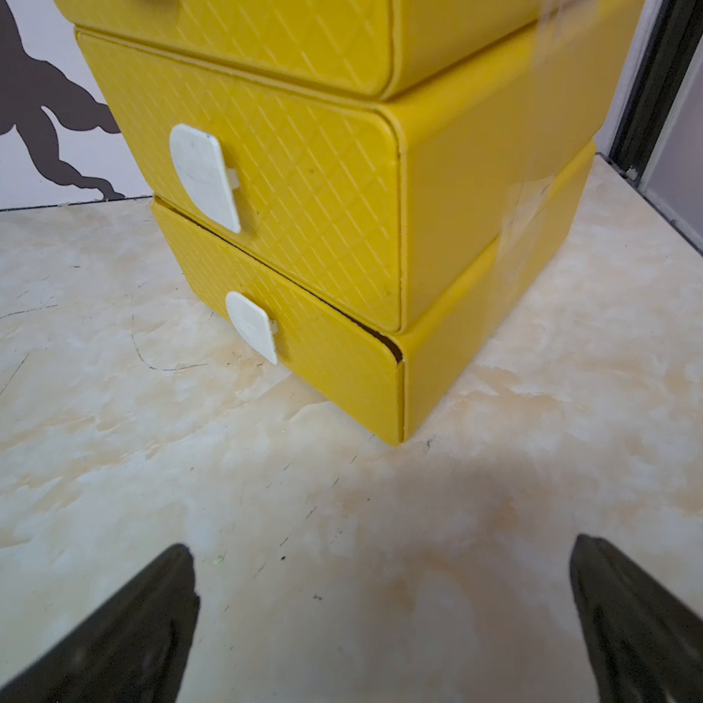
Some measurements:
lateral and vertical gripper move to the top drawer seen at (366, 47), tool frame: 5 millimetres to the left, 102 millimetres up
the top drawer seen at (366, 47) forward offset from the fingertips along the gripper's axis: 42 millimetres
